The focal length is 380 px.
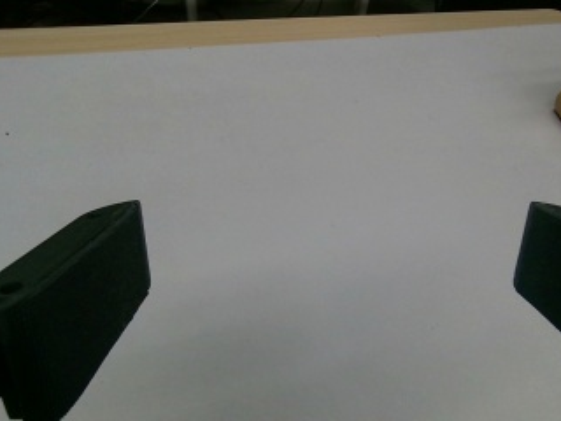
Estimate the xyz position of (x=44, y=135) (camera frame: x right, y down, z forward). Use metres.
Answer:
(-0.156, -0.049, 0.260)

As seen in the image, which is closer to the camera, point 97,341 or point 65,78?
point 97,341

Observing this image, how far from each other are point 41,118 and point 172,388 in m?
0.212

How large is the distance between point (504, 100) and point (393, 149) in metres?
0.149

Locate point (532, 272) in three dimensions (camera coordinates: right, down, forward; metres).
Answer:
(0.060, 0.015, 0.086)

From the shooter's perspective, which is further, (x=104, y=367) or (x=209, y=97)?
(x=209, y=97)

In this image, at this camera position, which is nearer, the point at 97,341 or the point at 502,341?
the point at 97,341

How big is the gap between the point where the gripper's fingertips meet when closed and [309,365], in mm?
92

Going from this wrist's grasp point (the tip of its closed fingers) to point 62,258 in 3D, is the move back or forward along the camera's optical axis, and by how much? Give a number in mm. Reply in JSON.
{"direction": "back", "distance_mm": 44}

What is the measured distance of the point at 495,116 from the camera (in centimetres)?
32.2

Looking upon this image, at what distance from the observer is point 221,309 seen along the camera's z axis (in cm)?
19.0

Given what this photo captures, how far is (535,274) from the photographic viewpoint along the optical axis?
8.4 cm

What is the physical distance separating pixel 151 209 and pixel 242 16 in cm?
169.8

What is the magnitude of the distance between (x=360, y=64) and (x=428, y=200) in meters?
0.177

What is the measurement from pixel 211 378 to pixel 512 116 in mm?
325

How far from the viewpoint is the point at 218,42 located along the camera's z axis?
0.400 metres

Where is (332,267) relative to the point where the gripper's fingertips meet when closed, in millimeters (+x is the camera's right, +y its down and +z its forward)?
(11, 25, 99)

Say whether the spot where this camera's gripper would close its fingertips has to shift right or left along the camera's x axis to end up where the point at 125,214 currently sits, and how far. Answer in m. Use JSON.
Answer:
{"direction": "left", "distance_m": 0.051}

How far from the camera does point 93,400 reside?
0.527 feet

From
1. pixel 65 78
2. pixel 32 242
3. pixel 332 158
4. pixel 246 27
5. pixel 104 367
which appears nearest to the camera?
pixel 104 367

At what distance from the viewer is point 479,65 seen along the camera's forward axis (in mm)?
382

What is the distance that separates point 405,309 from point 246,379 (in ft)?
0.292

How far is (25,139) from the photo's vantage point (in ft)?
0.841

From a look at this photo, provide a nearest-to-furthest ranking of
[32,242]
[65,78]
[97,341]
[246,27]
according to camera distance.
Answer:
[97,341] → [32,242] → [65,78] → [246,27]

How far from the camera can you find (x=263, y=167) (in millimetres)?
258

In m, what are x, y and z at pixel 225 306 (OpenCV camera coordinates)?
(-0.027, 0.048, 0.192)

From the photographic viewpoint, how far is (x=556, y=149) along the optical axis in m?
0.300
